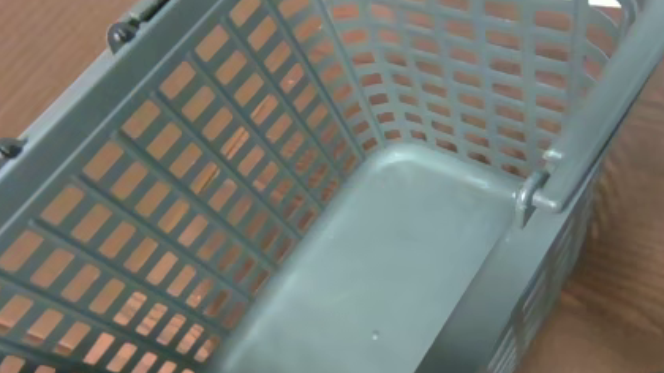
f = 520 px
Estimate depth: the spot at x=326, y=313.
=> Depth: 44.6cm.
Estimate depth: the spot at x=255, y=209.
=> Depth: 44.0cm.
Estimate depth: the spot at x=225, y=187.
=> Depth: 41.3cm.
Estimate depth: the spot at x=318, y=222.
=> Depth: 49.3cm.
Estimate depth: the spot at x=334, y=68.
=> Depth: 44.3cm.
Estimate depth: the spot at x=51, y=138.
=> Depth: 31.9cm.
